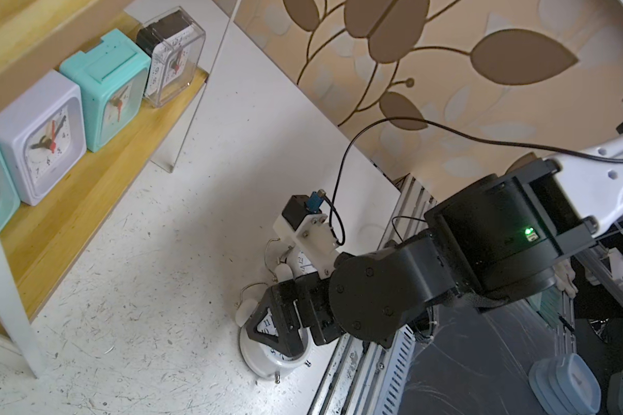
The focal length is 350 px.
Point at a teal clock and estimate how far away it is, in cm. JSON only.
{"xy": [110, 70], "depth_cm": 23.3}
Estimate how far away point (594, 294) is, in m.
1.144
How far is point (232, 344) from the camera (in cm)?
43.3
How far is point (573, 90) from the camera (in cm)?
57.3
